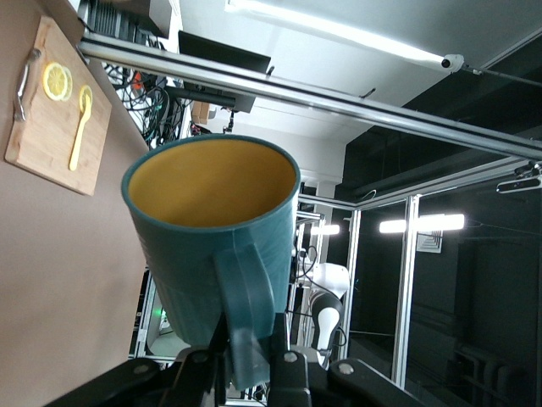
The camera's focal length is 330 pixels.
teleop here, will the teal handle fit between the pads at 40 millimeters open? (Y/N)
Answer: Y
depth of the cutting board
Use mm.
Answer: ~539 millimeters
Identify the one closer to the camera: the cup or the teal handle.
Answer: The teal handle
